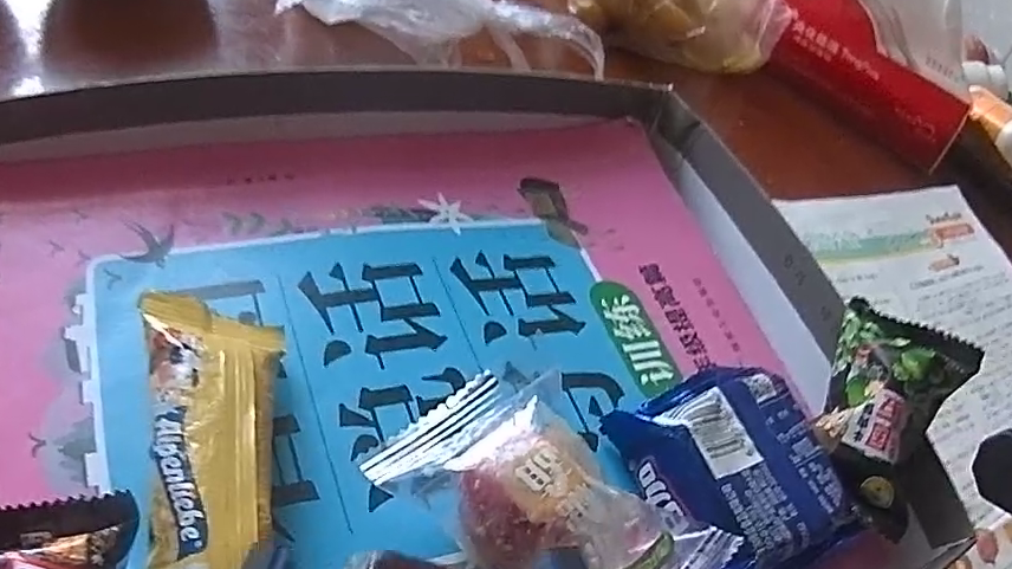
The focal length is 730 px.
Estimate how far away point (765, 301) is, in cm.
25.7
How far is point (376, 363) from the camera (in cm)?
20.7
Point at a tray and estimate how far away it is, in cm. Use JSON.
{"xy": [769, 267], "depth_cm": 25.9}
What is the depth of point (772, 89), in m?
0.432
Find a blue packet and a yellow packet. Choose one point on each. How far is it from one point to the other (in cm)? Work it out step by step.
Blue packet: at (722, 450), depth: about 18.4 cm
Yellow packet: at (211, 369), depth: about 16.6 cm
Offset across the image: about 13.2 cm
Depth offset = 18.4 - 16.6 = 1.8 cm
Total distance = sqrt(offset across the image^2 + depth offset^2) = sqrt(13.2^2 + 1.8^2) = 13.3 cm
